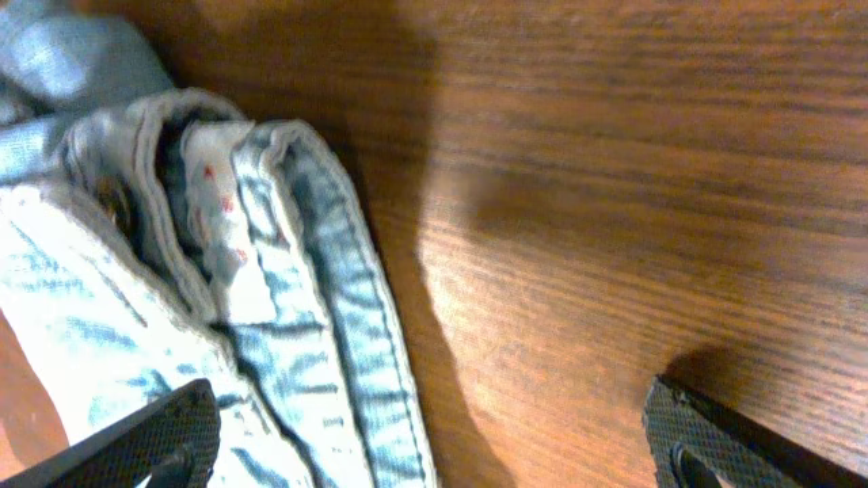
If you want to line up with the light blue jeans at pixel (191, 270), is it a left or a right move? left
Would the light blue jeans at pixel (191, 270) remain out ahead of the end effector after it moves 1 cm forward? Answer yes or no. yes
